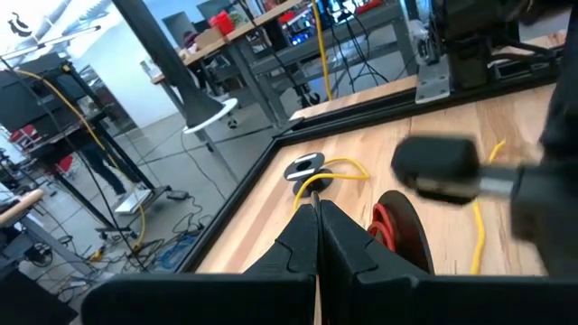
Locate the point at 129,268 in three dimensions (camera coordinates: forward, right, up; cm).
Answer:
(202.9, -113.1, -72.2)

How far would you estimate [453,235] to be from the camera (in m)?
0.268

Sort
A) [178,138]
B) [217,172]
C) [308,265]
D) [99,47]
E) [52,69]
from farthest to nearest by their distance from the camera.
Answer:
[99,47], [178,138], [217,172], [52,69], [308,265]

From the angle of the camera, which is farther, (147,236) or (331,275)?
(147,236)

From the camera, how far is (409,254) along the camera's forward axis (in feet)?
0.293

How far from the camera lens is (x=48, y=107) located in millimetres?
2070

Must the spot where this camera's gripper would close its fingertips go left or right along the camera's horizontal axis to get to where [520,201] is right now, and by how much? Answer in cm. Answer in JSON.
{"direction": "right", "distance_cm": 8.9}

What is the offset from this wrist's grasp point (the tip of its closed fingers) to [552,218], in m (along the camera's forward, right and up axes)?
(0.008, 0.096, -0.003)

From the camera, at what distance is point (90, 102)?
2.233m

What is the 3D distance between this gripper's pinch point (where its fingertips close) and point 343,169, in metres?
0.343

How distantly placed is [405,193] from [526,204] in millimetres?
213

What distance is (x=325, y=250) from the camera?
8.2 cm

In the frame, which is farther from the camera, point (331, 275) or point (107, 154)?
point (107, 154)

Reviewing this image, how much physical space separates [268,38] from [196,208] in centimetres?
157.5

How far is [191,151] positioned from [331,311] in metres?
3.896

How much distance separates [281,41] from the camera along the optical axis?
100.54 inches

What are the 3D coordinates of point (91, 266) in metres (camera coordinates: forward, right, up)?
(2.201, -1.519, -0.772)

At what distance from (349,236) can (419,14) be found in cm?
243.6

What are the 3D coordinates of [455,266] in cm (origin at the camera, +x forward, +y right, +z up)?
(24.4, 13.8, -8.5)

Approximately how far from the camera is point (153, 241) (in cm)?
221.2

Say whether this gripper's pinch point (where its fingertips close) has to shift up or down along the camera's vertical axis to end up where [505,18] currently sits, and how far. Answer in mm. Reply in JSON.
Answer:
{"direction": "up", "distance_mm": 200}

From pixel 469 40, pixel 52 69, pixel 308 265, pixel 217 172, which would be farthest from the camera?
pixel 217 172

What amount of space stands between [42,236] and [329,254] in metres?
2.584

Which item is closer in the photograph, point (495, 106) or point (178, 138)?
point (495, 106)

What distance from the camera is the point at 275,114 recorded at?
2.631 m

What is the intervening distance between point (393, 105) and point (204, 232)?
385 millimetres

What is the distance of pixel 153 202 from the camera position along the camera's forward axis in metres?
2.795
